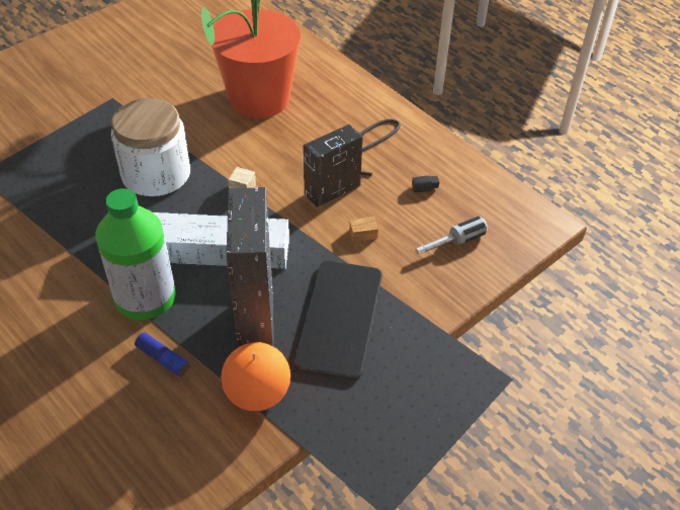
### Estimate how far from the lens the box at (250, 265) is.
835 millimetres

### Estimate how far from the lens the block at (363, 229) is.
1067 millimetres

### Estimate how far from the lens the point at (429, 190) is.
1131 millimetres

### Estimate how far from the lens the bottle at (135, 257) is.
912 millimetres

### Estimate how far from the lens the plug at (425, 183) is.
1122 millimetres

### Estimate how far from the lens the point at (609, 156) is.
2346 millimetres

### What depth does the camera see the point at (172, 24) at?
1364 millimetres

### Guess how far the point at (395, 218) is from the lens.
1104 millimetres

